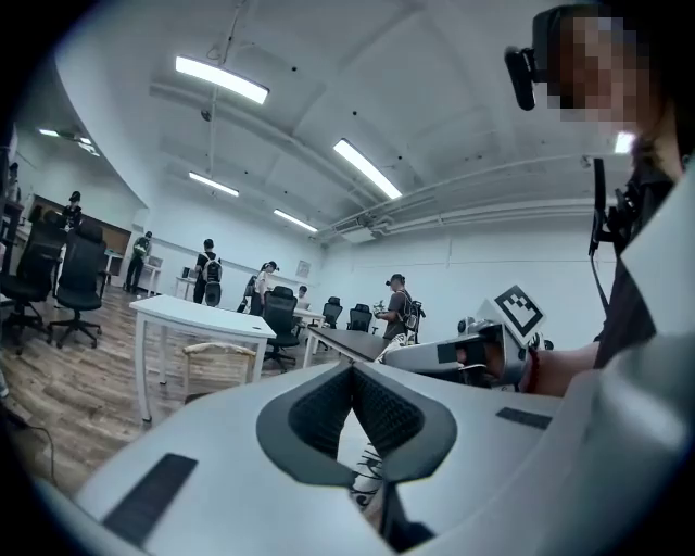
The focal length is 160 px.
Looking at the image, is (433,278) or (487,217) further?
(433,278)

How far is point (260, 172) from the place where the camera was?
10.406 ft

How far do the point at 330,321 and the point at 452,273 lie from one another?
275.5 centimetres

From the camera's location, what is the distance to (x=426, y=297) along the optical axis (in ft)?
9.590

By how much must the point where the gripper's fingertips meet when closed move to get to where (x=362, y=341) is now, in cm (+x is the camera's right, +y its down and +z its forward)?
(10.3, 51.2, 134.7)

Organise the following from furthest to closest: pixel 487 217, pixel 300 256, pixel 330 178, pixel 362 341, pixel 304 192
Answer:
1. pixel 300 256
2. pixel 304 192
3. pixel 330 178
4. pixel 487 217
5. pixel 362 341

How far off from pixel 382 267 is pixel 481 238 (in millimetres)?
2183

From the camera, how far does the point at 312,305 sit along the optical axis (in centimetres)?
575.5

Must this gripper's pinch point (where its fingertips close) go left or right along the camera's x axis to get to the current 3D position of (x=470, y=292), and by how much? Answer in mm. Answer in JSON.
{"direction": "right", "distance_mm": 1974}

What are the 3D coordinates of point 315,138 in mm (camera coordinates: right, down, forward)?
(-602, -2476, 2318)

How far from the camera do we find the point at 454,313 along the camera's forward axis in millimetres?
2462

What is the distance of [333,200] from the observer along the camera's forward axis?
3.886 m

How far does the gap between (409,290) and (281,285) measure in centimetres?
393.5

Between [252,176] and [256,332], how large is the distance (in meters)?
4.161

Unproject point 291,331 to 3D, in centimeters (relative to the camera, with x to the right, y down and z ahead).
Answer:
(-89.4, 79.2, 238.2)

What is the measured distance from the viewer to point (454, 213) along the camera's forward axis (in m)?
2.308

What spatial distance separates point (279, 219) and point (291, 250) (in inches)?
42.23

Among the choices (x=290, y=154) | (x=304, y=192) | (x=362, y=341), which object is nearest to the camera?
(x=362, y=341)

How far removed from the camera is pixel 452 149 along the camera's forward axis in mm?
2019

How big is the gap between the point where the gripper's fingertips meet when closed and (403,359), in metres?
0.071

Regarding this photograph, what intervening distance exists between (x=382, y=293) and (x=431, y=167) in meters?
2.758

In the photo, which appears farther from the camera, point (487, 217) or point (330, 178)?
point (330, 178)

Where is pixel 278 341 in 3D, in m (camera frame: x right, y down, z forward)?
(-0.899, 0.775, 1.910)

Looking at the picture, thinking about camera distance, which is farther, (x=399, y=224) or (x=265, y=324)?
(x=399, y=224)

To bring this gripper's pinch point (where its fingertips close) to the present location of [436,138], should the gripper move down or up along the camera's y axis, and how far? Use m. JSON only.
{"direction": "up", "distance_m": 2.288}

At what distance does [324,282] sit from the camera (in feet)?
18.391

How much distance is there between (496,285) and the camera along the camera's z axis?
206.5 centimetres
